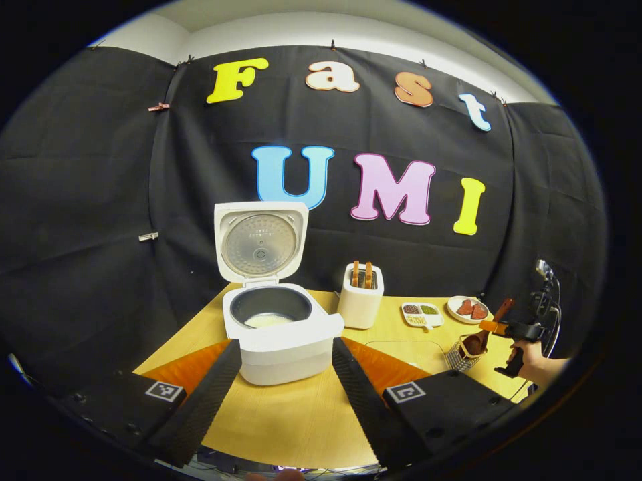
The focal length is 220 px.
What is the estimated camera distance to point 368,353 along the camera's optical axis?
0.119 meters

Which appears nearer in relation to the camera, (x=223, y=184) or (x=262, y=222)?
(x=262, y=222)

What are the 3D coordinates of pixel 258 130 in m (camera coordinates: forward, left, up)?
(0.751, 0.237, 0.521)

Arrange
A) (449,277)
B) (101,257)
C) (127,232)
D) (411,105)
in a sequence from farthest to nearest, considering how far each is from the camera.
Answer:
1. (449,277)
2. (411,105)
3. (127,232)
4. (101,257)

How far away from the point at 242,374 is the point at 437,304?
0.778m

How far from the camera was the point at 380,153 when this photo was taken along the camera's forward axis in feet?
2.568

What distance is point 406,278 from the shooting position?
0.916m

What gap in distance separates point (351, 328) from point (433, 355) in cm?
28.5

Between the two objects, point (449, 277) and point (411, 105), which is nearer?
point (411, 105)

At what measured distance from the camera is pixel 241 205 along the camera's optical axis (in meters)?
0.463

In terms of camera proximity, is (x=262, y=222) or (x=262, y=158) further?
(x=262, y=158)

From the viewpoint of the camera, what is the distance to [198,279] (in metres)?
0.920

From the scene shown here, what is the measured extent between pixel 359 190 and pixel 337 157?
0.173 m

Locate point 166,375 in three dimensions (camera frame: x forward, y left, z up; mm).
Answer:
(69, 78, -83)

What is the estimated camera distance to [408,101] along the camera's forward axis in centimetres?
70.1

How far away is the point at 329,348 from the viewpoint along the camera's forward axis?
36.4 cm

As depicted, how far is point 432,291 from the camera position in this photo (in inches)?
37.04

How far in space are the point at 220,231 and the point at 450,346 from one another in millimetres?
762

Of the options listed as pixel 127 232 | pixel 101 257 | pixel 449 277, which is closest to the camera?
pixel 101 257

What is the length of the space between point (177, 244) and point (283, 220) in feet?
2.192

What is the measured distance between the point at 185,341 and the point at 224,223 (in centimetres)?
40.2

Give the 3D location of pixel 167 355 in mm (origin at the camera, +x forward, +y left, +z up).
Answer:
(371, 381, -344)

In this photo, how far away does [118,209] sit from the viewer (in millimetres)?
566
